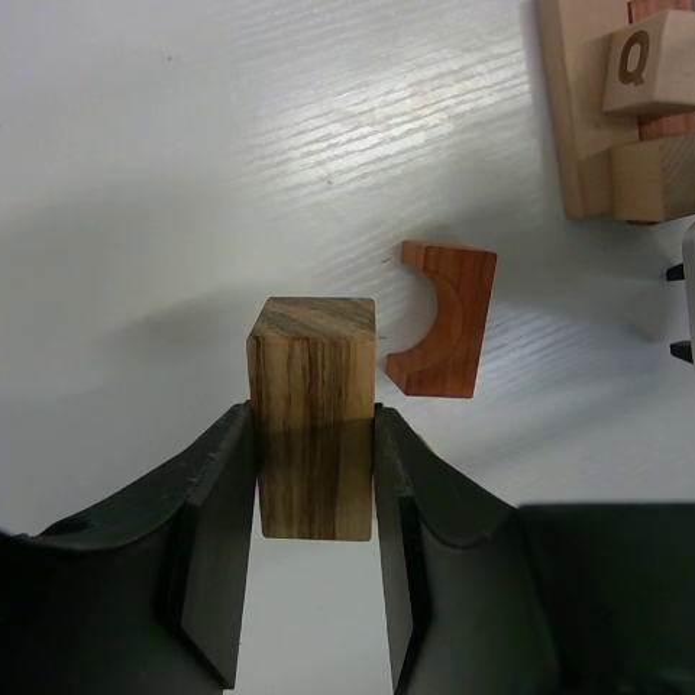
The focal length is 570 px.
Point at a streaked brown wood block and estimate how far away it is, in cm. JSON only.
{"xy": [313, 391], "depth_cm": 13.3}
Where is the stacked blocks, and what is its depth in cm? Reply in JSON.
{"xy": [639, 102], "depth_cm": 21.0}
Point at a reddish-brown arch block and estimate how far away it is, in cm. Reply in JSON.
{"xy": [448, 336], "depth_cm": 23.2}
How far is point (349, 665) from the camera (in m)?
0.288
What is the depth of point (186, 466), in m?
0.100
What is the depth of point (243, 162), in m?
0.219
